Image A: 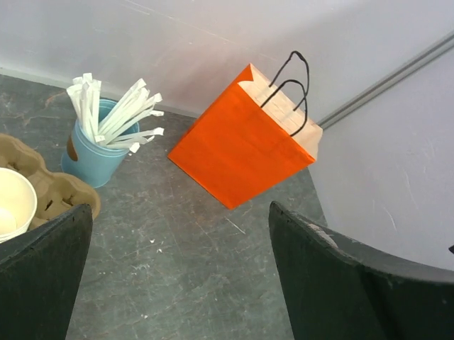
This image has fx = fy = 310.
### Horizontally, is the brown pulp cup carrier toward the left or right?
Left.

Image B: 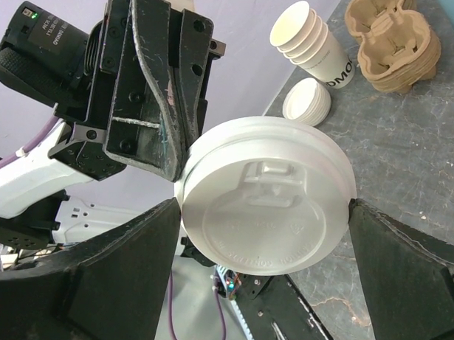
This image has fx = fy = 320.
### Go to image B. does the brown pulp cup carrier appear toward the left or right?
Right.

